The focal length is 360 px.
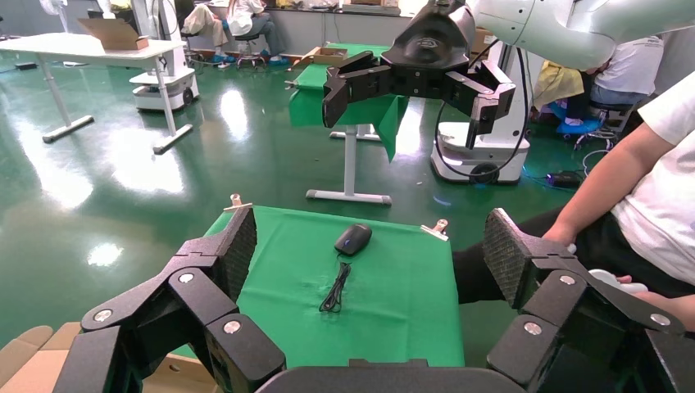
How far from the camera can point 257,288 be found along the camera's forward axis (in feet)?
2.353

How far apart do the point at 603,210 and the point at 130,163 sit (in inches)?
107.05

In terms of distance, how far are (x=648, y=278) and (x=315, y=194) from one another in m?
1.712

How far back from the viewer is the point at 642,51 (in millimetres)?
2408

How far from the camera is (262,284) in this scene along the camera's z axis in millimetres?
728

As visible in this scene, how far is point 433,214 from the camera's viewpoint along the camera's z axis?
81.78 inches

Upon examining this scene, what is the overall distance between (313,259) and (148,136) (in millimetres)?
2632

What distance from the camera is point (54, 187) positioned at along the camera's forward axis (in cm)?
219.0

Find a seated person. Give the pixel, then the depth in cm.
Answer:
(647,197), 65.6 cm

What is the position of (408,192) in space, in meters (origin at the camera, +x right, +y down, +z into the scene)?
(0.382, -0.051, 2.270)

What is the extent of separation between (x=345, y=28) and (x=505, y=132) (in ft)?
10.225

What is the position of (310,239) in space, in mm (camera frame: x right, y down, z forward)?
(-91, 92, 851)

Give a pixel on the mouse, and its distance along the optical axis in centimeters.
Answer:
(352,239), 81.7 centimeters

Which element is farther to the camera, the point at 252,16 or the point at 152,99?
the point at 252,16

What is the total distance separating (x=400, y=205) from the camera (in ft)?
7.014

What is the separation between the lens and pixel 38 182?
2239mm

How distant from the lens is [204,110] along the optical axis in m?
3.360

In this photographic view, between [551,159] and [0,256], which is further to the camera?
[551,159]
